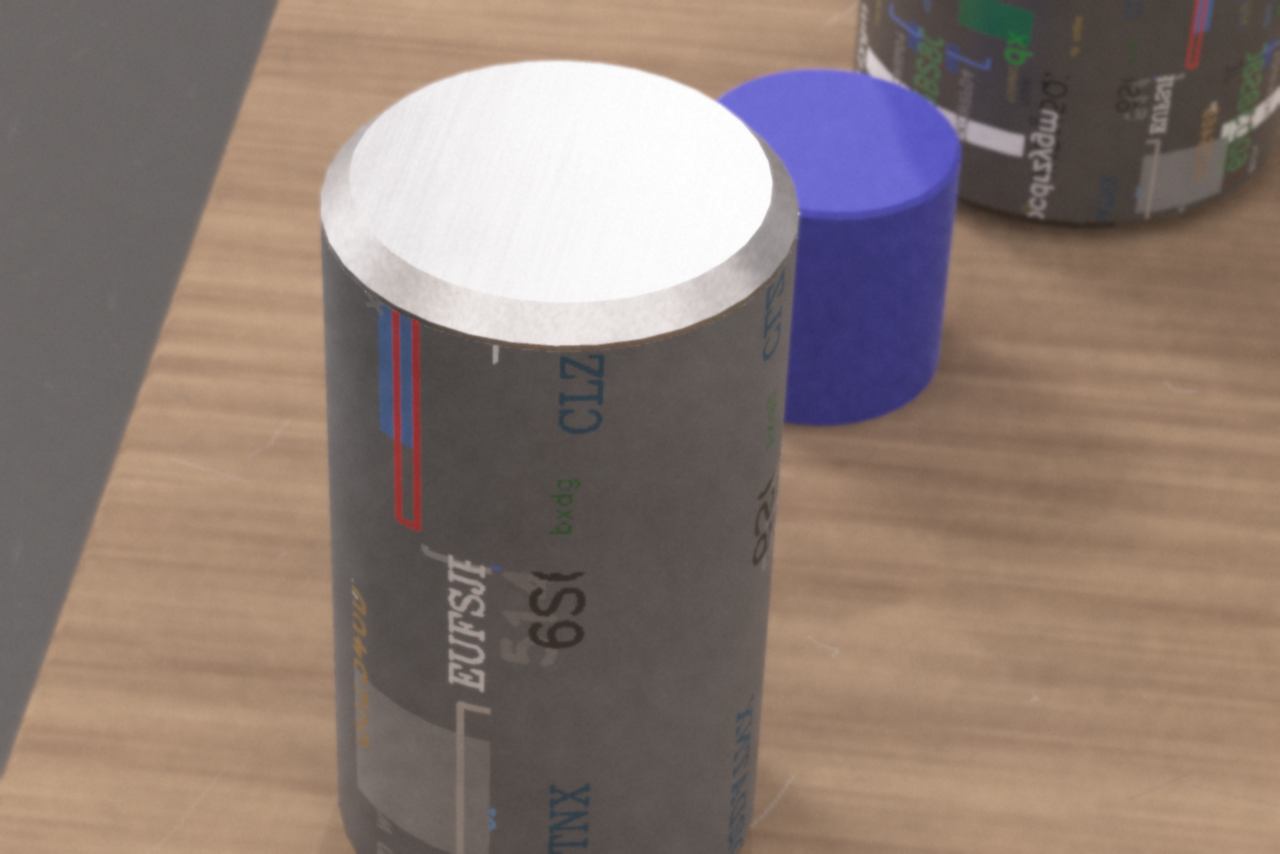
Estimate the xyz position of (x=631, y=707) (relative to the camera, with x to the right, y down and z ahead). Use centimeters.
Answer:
(-0.1, 4.0, 48.9)

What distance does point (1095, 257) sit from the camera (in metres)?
0.667

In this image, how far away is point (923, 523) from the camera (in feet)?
1.977

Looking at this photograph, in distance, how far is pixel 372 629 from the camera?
492 mm

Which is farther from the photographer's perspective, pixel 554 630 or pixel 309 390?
pixel 309 390

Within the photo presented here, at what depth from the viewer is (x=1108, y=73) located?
0.645 m

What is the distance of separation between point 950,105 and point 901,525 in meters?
0.100

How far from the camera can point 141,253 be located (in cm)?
182.1

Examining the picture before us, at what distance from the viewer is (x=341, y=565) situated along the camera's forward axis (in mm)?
496

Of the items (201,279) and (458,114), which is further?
(201,279)

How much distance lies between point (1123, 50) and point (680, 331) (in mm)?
219

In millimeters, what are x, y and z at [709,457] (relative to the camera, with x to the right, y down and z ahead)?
(10, 4, 467)

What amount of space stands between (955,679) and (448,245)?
0.155 m

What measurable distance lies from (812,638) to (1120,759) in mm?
56

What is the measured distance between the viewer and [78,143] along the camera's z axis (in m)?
1.900

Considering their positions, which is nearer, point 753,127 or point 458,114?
point 458,114

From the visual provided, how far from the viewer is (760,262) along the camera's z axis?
458mm

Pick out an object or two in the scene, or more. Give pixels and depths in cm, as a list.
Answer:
- can (553, 462): 45.7 cm
